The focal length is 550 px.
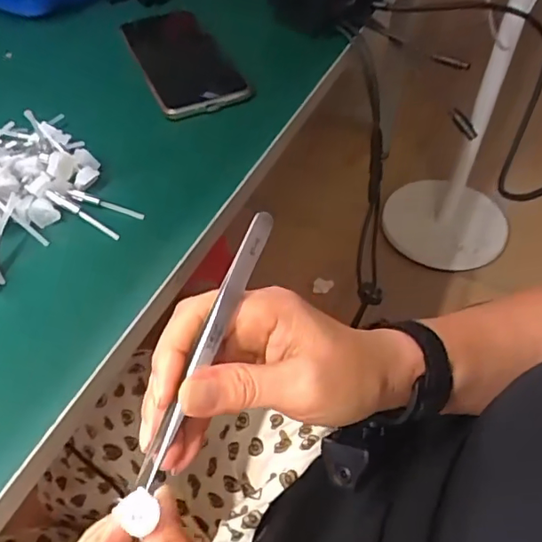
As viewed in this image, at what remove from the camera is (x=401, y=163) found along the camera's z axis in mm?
1804

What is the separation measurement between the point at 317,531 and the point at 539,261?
1.101 metres

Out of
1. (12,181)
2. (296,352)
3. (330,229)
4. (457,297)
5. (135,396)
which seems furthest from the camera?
(330,229)

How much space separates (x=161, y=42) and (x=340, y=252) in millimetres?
1040

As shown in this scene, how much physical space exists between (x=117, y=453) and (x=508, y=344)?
0.400 meters

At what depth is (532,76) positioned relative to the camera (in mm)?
1185

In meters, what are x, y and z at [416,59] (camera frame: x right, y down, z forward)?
(0.343, -0.501, 1.302)

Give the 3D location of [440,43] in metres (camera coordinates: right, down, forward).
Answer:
(0.396, -0.530, 1.287)

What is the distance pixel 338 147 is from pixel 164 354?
1148 mm

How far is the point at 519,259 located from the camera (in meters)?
1.264

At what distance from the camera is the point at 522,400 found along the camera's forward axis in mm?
321

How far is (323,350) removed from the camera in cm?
25.8

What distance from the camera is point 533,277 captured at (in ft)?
4.204

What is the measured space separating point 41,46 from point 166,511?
0.440m

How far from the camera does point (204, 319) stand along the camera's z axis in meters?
0.247

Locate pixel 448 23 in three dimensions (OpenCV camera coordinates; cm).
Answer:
(39.0, -54.4, 121.1)

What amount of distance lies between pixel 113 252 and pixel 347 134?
1.027 meters

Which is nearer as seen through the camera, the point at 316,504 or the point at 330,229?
the point at 316,504

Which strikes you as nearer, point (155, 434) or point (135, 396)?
point (155, 434)

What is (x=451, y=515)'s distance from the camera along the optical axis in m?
0.310

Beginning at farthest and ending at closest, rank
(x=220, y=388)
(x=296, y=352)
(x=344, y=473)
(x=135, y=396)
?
(x=135, y=396)
(x=344, y=473)
(x=296, y=352)
(x=220, y=388)

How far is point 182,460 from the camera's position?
258mm

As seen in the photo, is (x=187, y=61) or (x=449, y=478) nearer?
(x=449, y=478)
